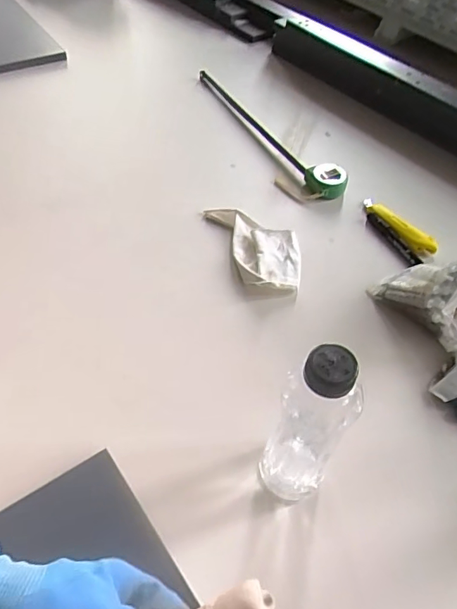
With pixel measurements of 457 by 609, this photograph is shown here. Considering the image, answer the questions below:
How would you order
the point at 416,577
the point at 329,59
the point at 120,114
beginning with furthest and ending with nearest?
the point at 329,59 > the point at 120,114 > the point at 416,577

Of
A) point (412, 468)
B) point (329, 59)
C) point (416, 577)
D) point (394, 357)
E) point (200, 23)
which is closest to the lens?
point (416, 577)

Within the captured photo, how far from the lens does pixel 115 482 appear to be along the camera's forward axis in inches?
20.07

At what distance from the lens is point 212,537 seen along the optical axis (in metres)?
0.497

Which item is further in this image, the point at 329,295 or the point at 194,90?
the point at 194,90

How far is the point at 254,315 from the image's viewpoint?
691mm

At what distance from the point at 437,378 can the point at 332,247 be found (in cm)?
27.1

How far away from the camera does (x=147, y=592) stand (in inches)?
11.72

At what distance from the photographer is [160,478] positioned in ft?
1.739

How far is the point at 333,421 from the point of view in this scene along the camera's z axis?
0.471 metres

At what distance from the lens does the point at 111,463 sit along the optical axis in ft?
1.704

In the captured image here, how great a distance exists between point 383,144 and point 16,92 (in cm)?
82.0

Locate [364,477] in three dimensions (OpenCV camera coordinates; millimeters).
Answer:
(151, 191, 535)

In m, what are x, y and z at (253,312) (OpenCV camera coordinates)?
(0.036, 0.011, 0.693)

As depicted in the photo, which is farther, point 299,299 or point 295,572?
point 299,299

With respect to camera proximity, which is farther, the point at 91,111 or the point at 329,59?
the point at 329,59

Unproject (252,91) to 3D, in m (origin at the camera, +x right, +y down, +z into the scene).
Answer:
(0.056, -0.500, 1.137)

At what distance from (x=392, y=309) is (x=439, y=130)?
642 mm

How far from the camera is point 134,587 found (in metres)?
0.297

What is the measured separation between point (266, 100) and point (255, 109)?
2.9 centimetres

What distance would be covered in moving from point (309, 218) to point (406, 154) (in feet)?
1.169

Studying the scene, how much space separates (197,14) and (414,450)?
135.7cm

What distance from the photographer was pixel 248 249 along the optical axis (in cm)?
75.8
